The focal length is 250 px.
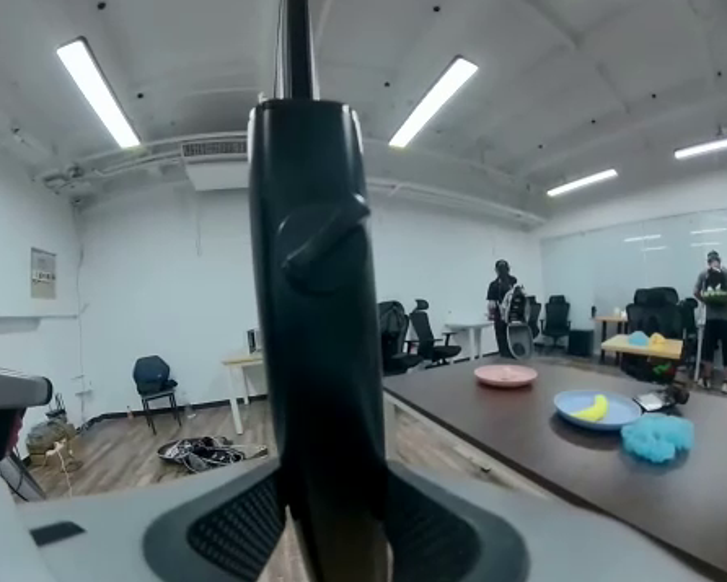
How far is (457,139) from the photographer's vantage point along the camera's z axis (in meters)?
3.529

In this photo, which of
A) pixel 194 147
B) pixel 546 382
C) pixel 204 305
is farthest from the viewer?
pixel 204 305

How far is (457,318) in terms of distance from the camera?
398.3cm

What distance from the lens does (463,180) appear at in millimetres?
4193

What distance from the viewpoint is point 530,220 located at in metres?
4.876

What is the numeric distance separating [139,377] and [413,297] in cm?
371.4

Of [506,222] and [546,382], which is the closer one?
[546,382]

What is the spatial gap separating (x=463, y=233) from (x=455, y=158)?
1.428 m

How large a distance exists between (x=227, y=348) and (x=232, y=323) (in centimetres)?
31.3

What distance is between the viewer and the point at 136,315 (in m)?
2.273

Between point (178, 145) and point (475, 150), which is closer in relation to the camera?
point (178, 145)

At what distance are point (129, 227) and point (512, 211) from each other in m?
5.874

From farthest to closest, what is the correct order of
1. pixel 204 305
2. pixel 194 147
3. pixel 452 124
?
pixel 452 124 → pixel 204 305 → pixel 194 147

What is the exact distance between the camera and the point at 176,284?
2533 mm

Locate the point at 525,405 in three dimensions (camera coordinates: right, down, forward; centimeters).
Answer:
(58.1, 37.4, 72.6)

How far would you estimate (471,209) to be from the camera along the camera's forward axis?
439.0 centimetres

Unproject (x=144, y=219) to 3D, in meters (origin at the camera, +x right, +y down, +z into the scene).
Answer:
(-2.693, -1.035, 2.432)

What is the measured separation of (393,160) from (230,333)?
10.952ft

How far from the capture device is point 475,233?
434.1 cm

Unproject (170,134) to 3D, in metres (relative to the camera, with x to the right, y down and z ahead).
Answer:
(-2.118, -1.916, 2.187)

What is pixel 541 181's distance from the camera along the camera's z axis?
15.027ft

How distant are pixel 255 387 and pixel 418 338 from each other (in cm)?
232.9

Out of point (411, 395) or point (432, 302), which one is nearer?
point (411, 395)
